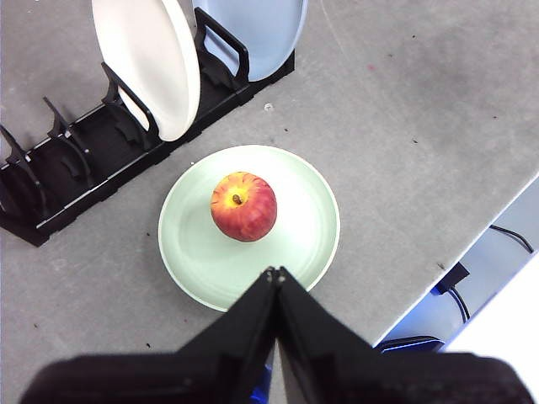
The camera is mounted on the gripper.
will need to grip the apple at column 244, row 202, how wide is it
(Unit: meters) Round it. 0.07 m
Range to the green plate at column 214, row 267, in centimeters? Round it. 42 cm
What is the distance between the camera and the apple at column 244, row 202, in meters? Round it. 0.39 m
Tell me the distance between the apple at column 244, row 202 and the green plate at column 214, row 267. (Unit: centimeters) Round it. 9 cm
